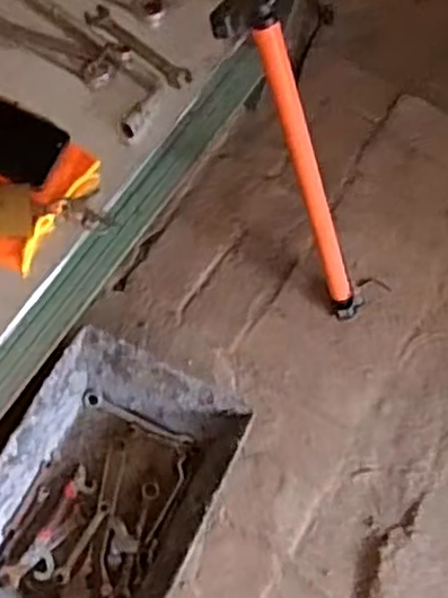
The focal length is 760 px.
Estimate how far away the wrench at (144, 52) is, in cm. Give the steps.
Edges: (92, 12), (187, 84)
Actual size across the line of sight ~ 14.6 cm
Apparent size = sqrt((187 - 92)**2 + (84 - 12)**2) = 119 px
Distance from the camera = focal length * actual size / apparent size = 760 * 14.6 / 119 = 93.2 cm
